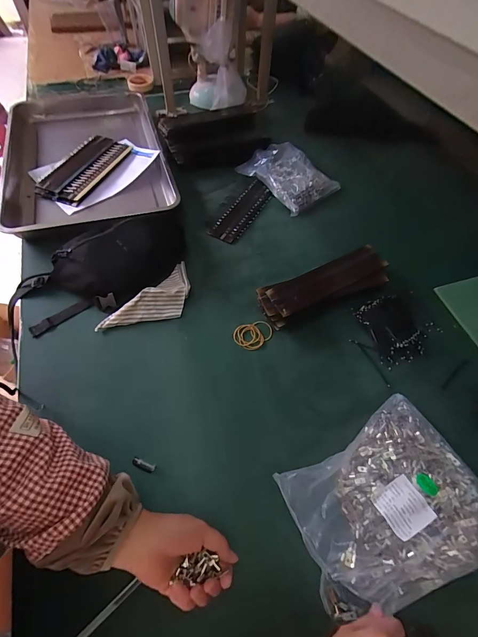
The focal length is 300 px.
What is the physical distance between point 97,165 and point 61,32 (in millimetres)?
891

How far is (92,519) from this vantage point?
0.29m

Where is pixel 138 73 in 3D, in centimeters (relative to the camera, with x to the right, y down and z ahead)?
(-34.4, -84.3, 104.5)

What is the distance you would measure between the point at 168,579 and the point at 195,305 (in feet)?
1.39

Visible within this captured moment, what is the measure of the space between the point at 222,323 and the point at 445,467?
41.7 cm

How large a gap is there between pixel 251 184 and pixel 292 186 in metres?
0.11

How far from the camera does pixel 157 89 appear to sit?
1.05m

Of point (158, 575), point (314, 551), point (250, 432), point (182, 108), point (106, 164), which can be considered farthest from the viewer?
point (182, 108)

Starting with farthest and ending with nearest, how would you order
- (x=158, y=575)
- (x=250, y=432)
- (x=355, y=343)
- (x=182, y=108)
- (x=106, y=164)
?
(x=182, y=108) > (x=106, y=164) > (x=355, y=343) > (x=250, y=432) > (x=158, y=575)

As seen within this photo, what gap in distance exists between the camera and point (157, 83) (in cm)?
103.1

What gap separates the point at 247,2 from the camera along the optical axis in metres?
1.00

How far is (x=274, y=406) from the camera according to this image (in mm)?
518

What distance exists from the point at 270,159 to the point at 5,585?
1.09 m

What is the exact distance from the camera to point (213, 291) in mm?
639

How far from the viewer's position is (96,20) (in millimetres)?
1149

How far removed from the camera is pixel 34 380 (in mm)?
505

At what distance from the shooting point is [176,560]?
13.73 inches

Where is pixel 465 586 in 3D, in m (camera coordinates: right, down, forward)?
(0.285, 0.335, 0.381)

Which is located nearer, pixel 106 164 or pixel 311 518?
pixel 311 518

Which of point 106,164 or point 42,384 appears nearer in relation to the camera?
point 42,384

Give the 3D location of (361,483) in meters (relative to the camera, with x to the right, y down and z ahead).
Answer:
(0.180, 0.243, 0.447)

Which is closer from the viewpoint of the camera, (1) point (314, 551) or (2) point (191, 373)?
(1) point (314, 551)

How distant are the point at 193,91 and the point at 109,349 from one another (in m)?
0.98
